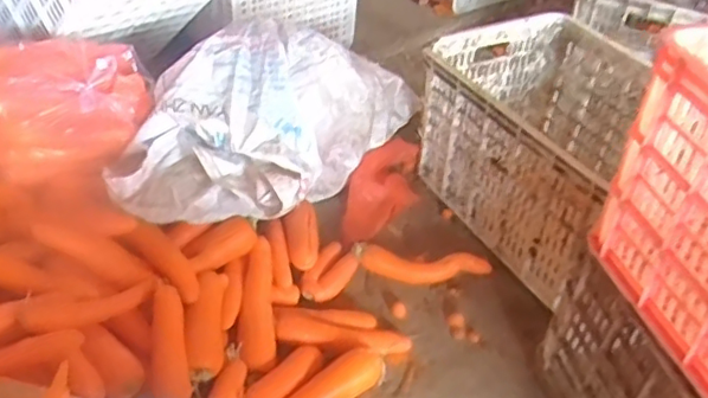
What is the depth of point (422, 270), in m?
1.173
